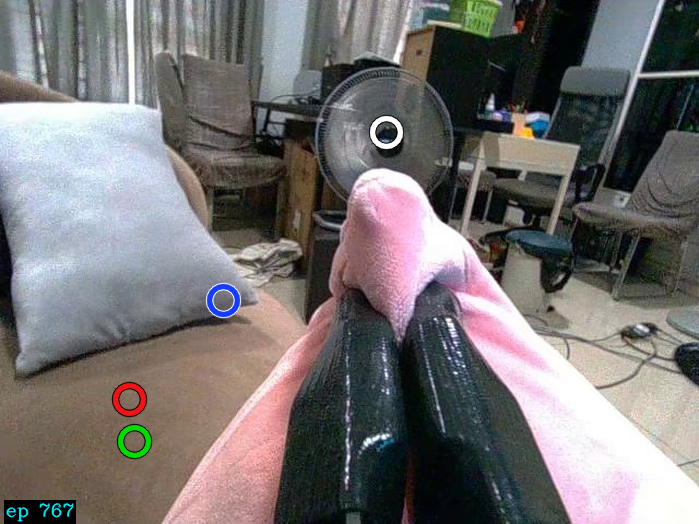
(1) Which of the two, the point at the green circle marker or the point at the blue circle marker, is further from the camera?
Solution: The point at the blue circle marker
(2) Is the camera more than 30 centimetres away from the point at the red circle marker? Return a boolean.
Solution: True
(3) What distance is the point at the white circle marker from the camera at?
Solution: 143 centimetres
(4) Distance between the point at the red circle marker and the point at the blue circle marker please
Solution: 19 centimetres
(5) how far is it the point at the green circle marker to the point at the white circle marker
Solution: 121 centimetres
